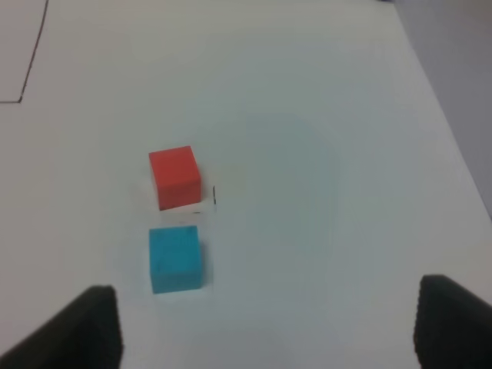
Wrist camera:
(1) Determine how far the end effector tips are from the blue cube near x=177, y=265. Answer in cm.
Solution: 26.0 centimetres
